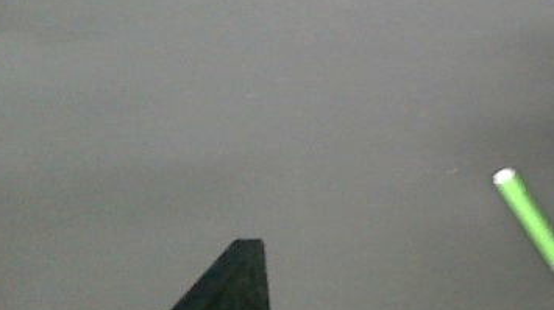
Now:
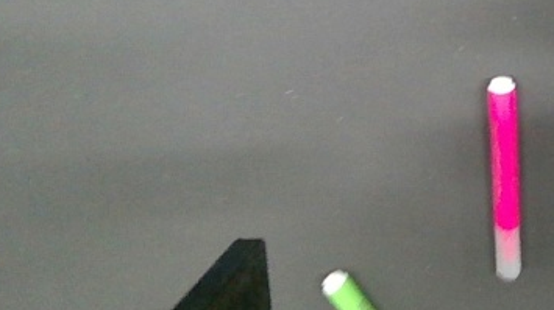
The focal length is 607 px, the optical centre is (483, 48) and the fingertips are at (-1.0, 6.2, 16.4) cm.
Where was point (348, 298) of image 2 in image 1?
[515, 189]
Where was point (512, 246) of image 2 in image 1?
out of view
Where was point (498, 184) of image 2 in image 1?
out of view
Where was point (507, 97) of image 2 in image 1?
out of view
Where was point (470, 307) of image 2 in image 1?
out of view
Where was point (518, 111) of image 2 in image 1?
out of view
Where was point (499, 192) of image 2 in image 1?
out of view
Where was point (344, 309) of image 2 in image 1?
[511, 198]
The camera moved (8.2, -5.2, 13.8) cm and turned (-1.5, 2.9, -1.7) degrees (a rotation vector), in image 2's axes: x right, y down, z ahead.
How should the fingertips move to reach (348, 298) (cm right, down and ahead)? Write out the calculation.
Same point in image 1: (515, 189)
Lens distortion: small
With the camera's turn undone = (515, 189) rotated by (1.5, -2.9, 1.7) degrees = (480, 173)
Shift in x = 480 - 348 = 132 px
Pixels from centre = 480 - 483 = -3 px
Depth = (focal length · move right - pixels from centre · move ahead) / shift = (607 · 8.2 - (-3) · 13.8) / 132 = (4977.4 - (-41.4)) / 132 = 5018.8 / 132 = 38.0 cm
Right of the camera ≈ -8.5 cm
Down from the camera ≈ 15.8 cm
From the fingertips = (right, down, depth) - fingertips = (-8.5, 15.8, 38.0) - (-1.0, 6.2, 16.4) = (-7.5, 9.6, 21.6) cm
Between the fingers? no
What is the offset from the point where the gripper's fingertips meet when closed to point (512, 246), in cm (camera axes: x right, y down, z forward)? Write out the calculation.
Same point in image 1: out of view, so can't triangulate
Estimated depth ≈ 38.0 cm
Right of the camera = (x - centre x) · depth / focal length = (512 - 483) · 38.0 / 607 = 1.8 cm
Down from the camera = (y - centre y) · depth / focal length = (246 - 48) · 38.0 / 607 = 12.4 cm
From the fingertips = (right, down, depth) - fingertips = (1.8, 12.4, 38.0) - (-1.0, 6.2, 16.4) = (2.8, 6.2, 21.6) cm
Between the fingers? no
